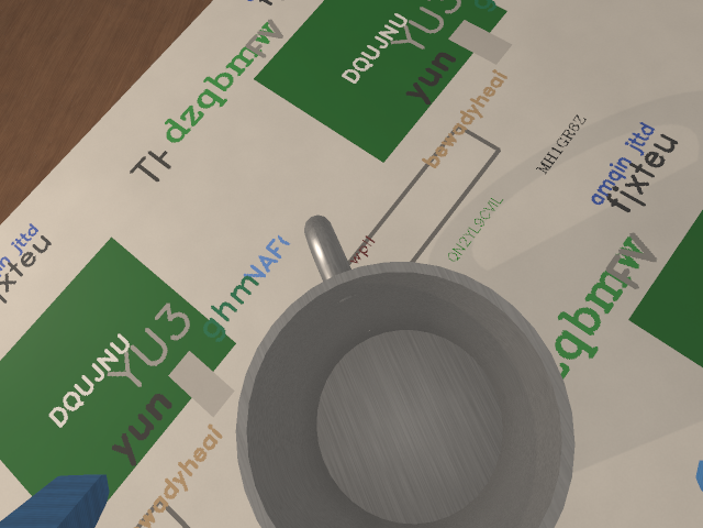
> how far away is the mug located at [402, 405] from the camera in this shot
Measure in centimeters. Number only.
22.7
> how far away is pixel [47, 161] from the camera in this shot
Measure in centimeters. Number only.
133.9
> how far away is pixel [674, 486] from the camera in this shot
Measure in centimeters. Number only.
20.8
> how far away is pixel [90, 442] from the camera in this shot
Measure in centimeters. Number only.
24.4
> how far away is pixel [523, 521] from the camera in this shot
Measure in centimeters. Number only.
13.5
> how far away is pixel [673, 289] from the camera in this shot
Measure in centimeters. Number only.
23.0
